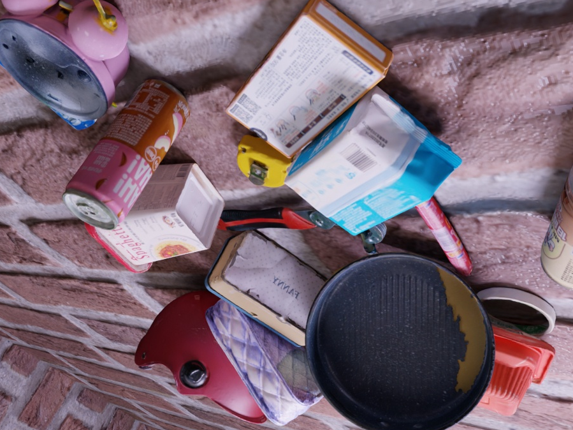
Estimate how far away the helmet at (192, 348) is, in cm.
93.0
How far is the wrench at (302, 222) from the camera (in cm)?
66.5
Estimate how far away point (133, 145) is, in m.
0.522
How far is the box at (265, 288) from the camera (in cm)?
76.1
